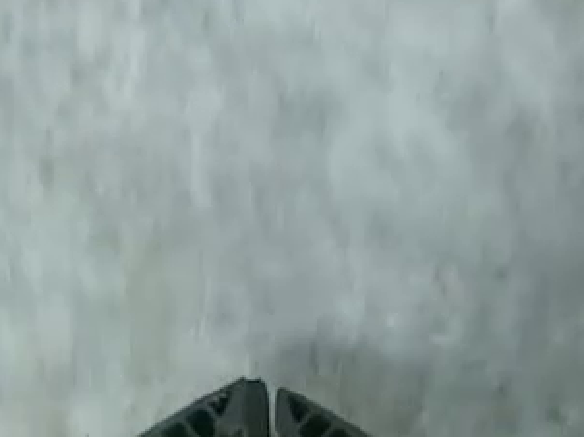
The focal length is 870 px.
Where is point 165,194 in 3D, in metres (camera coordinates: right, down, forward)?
(-0.021, -0.004, 0.147)

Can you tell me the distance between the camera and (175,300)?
14.3 centimetres

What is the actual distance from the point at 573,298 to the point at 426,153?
35mm

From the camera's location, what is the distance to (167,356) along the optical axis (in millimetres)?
142

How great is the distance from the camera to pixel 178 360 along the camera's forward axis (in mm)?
141

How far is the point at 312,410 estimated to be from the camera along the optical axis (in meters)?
0.118

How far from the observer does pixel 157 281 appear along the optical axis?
0.144 metres

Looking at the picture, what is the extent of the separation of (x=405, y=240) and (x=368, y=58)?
0.107ft

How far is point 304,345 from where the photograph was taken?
0.142 meters

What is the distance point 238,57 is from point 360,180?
30 millimetres

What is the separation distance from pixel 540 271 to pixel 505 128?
0.084ft

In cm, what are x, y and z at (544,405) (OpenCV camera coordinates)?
(4.2, 3.1, 14.2)

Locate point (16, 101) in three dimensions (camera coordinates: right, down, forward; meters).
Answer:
(-0.046, -0.020, 0.150)

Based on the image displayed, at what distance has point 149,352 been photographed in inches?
5.57

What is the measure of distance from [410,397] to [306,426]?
3.0cm

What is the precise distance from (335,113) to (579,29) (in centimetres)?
4.6

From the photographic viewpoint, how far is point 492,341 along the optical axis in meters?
0.143

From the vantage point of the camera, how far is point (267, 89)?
15.1 centimetres
